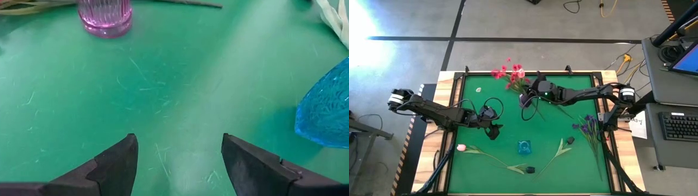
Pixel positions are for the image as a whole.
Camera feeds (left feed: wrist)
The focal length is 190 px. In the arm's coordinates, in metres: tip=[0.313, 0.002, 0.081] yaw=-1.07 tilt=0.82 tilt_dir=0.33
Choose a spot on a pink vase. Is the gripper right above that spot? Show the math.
Pink vase: at (104, 13)
Going straight down, the gripper lands at: (159, 167)
Gap right in the picture ≈ -0.069 m
Gap up in the picture ≈ 0.157 m
Picture right, in the arm's axes = (cos(yaw), sin(yaw)) = (cos(-1.07), sin(-1.07)) = (0.480, -0.877)
Picture up, in the arm's axes = (-sin(yaw), cos(yaw)) = (0.877, 0.480)
Move = gap right × picture right + gap up × picture up = -0.069 × (0.480, -0.877) + 0.157 × (0.877, 0.480) = (0.105, 0.136) m
Target = tip + move = (0.313, 0.002) + (0.105, 0.136) = (0.418, 0.138) m
Length of the move = √(0.105² + 0.136²) = 0.172 m
Lined up (within 0.02 m)? 0.172 ≥ 0.02, so no
